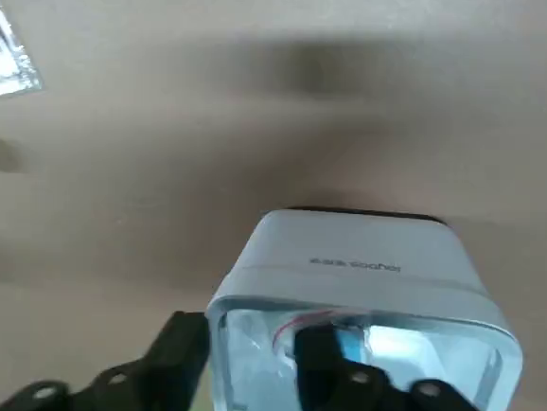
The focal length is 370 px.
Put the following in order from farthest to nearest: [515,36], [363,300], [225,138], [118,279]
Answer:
[118,279]
[225,138]
[515,36]
[363,300]

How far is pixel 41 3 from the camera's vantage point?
0.817 feet

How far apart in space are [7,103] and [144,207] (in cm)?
13.1

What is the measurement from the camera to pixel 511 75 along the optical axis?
212 mm

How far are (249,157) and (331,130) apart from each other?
0.202 feet

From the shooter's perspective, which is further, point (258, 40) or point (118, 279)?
point (118, 279)

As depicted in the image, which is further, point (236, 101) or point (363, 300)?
point (236, 101)

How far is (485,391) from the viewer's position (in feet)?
0.58

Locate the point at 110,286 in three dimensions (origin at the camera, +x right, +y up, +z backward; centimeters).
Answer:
(-15.6, -7.8, -34.8)

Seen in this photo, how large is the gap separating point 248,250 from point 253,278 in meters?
0.04

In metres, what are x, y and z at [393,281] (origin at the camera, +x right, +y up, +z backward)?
(0.059, -0.038, -0.180)

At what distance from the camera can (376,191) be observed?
10.11 inches

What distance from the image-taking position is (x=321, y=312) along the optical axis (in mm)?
164

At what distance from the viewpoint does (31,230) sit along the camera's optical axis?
13.30 inches

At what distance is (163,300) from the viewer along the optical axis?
0.34 meters

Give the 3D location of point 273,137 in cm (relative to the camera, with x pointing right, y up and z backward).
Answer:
(0.0, 4.7, -25.6)

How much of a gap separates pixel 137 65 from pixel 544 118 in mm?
262

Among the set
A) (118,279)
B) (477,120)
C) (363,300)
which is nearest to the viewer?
(363,300)

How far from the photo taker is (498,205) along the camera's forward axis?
244 mm

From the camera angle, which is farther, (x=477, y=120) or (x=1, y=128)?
(x=1, y=128)

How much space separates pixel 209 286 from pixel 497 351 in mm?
225

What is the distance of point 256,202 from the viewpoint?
0.28m

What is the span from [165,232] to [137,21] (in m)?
0.16
